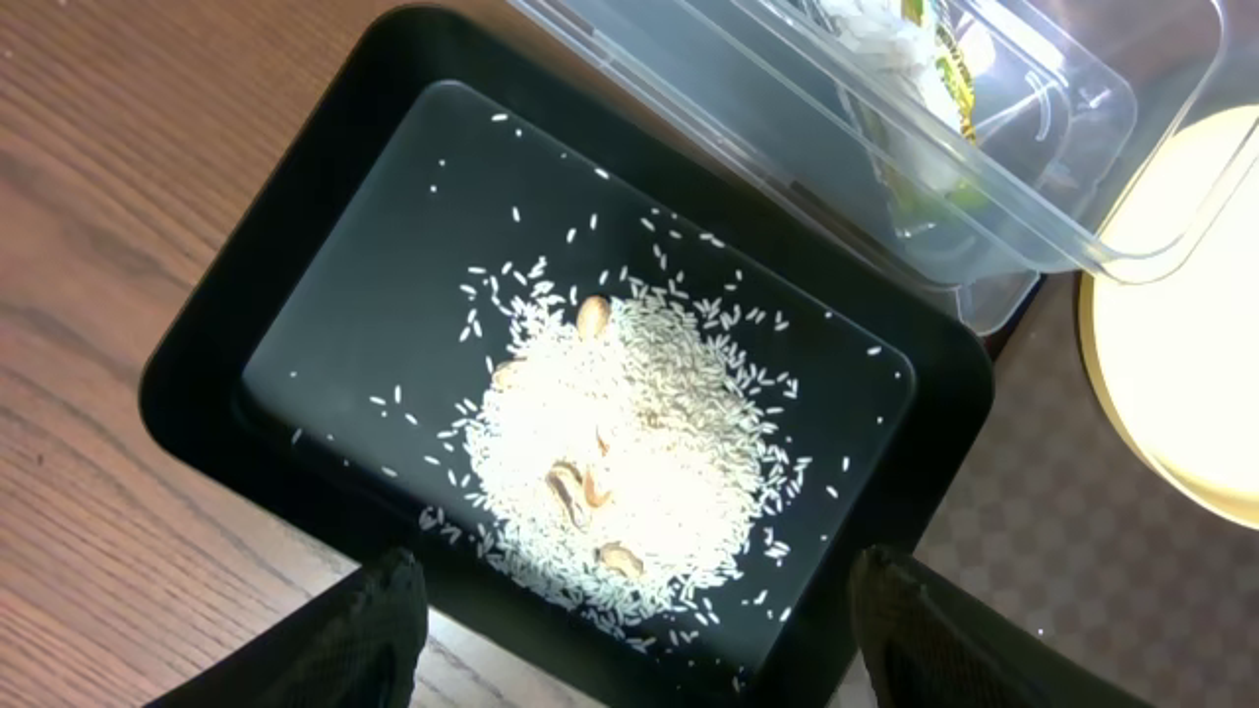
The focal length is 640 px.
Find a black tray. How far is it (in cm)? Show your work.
Position in the image: (321, 321)
Opposite edges: (442, 608), (704, 171)
Size in the image = √((704 − 442)² + (608 − 171)²) = 510 px
Real size ≈ 19.3 cm
Depth = focal length × real size / size in the image = 640 × 19.3 / 510 = 24.2 cm
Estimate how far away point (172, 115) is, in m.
0.263
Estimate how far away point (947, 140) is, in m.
0.177
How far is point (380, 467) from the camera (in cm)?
26.0
